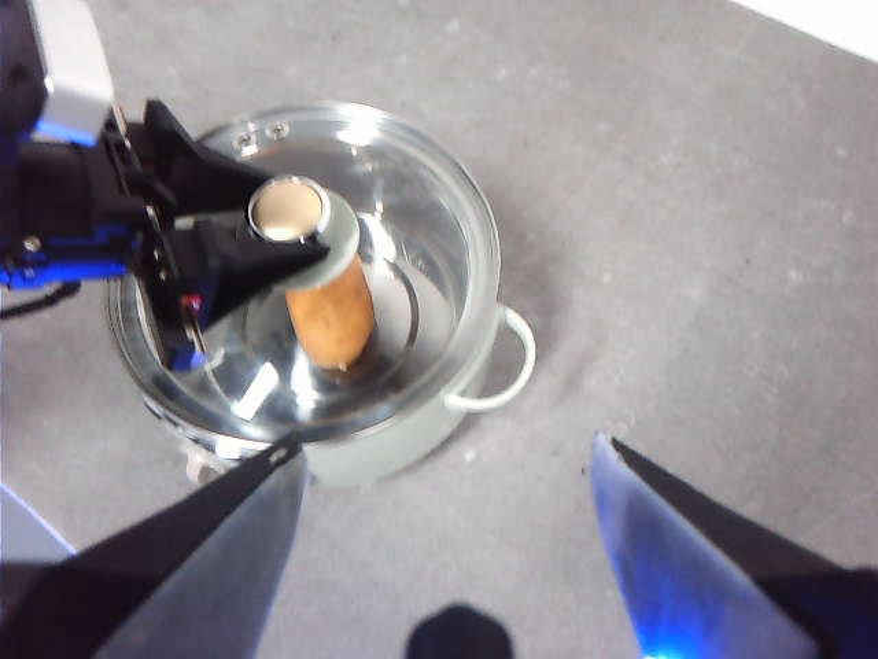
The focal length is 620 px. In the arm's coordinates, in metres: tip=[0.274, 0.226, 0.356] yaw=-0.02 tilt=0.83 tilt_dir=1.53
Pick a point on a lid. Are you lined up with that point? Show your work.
Lid: at (428, 247)
Where the gripper would land if lowered vertically: (427, 577)
Error right in the picture ≈ -0.006 m
Error up in the picture ≈ 0.210 m
Picture right, in the arm's axes = (cos(yaw), sin(yaw)) = (cos(-0.02), sin(-0.02)) = (1.000, -0.020)
Picture up, in the arm's axes = (-sin(yaw), cos(yaw)) = (0.020, 1.000)
Move = error right × picture right + error up × picture up = -0.006 × (1.000, -0.020) + 0.210 × (0.020, 1.000) = (-0.002, 0.210) m
New position = tip + move = (0.274, 0.226) + (-0.002, 0.210) = (0.272, 0.436) m
Length of the move = √((-0.002)² + 0.210²) = 0.210 m
Lined up (within 0.02 m)? 0.210 ≥ 0.02, so no
